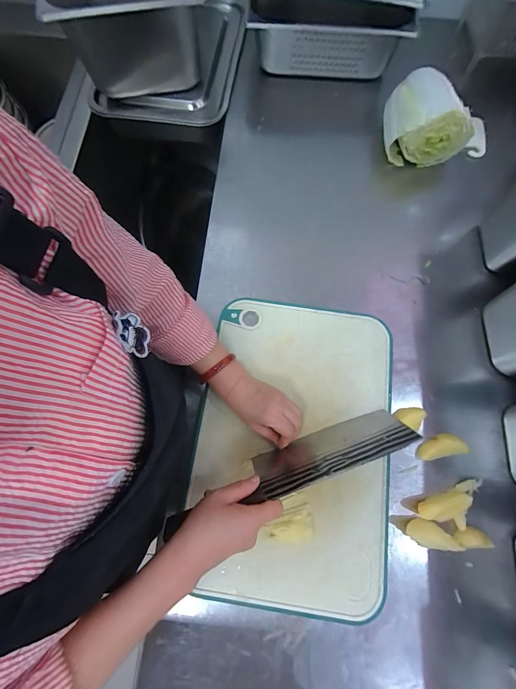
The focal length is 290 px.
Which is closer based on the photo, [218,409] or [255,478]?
[255,478]

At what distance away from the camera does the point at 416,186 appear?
1.934 feet

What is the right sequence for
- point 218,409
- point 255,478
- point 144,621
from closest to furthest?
point 144,621
point 255,478
point 218,409

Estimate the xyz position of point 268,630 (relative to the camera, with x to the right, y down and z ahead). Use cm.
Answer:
(1.3, 35.2, 35.9)

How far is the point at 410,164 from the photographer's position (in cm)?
56.6

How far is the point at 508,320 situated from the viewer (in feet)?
1.389

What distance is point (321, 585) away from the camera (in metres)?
0.369

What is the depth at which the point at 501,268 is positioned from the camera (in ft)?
1.582

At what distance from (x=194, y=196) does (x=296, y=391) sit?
35.83 inches

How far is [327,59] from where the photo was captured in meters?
0.577

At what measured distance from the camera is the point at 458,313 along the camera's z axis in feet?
1.635

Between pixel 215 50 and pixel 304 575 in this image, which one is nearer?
pixel 304 575

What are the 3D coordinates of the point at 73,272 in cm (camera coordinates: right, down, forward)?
(-12.0, -4.7, 19.1)

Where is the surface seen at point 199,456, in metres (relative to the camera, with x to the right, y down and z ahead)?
(-0.082, 0.157, 0.411)

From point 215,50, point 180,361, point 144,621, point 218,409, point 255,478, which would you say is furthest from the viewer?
point 215,50

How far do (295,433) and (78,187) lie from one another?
333 millimetres

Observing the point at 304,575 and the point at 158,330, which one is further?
the point at 304,575

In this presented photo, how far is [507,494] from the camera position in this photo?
0.407 metres

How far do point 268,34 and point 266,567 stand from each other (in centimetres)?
85.8

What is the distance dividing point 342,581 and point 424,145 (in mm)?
695

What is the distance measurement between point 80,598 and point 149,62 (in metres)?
0.722

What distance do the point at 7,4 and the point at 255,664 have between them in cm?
114.8

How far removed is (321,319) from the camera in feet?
1.549
